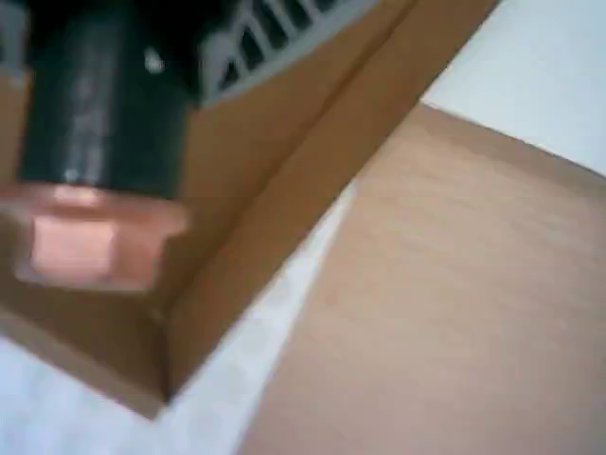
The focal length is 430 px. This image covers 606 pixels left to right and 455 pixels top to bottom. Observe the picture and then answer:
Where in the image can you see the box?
(285, 181)

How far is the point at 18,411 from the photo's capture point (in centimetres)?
24.5
